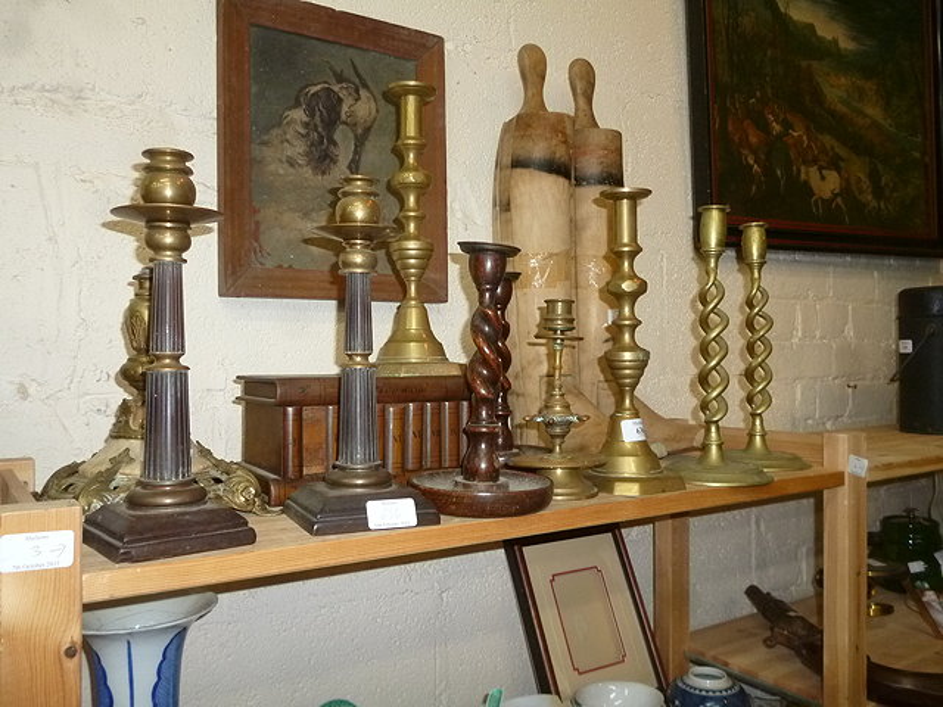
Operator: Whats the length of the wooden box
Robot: 0.222 metres.
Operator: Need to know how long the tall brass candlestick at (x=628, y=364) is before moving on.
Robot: 0.317 metres.
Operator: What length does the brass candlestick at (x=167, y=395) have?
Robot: 0.336 metres.
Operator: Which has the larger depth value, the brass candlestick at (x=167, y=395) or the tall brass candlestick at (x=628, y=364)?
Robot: The tall brass candlestick.
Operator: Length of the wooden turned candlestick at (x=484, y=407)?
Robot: 0.251 metres.
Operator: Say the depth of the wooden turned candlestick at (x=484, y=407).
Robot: 1.114 metres.
